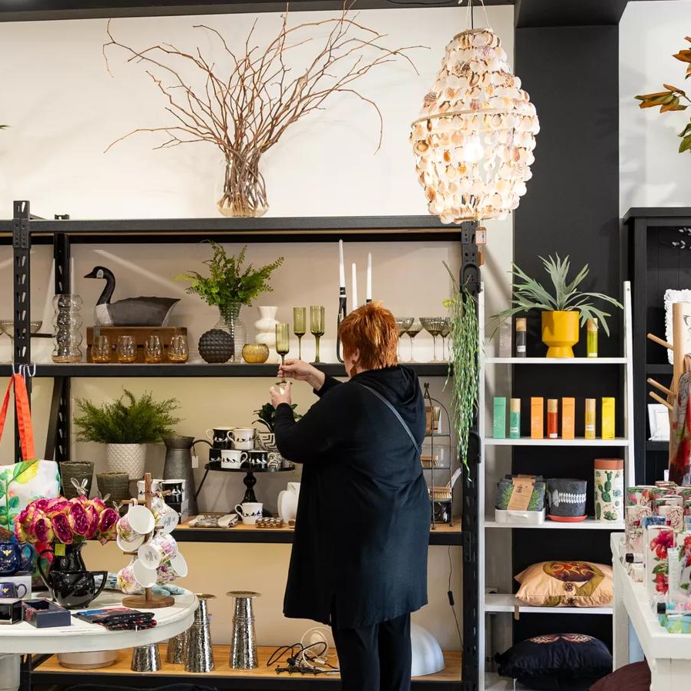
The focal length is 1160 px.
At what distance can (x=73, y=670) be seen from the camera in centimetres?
492

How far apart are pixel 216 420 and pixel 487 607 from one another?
1530mm

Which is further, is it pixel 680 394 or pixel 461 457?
pixel 461 457

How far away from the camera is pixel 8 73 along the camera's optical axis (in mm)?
5554

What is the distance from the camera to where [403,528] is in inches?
166

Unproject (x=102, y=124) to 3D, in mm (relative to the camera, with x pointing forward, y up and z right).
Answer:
(5519, 1056, -1164)

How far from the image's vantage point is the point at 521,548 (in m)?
5.20

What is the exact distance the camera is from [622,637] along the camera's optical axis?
352 centimetres

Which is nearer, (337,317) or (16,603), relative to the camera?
(16,603)

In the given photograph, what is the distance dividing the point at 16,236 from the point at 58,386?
0.73 m

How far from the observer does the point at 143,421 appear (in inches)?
203

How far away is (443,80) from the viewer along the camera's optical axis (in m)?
3.43

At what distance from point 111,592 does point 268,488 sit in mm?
1923

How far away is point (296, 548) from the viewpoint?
4227mm

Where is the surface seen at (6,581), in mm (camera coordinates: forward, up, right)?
(3124, -646, -925)

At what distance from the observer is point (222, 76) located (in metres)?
5.50

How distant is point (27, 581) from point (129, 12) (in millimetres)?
3166

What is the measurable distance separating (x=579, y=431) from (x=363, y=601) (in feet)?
4.82

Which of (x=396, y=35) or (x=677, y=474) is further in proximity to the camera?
(x=396, y=35)

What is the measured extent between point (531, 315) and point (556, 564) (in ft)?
3.62

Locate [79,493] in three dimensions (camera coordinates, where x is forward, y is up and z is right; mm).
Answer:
(4129, -532, -956)
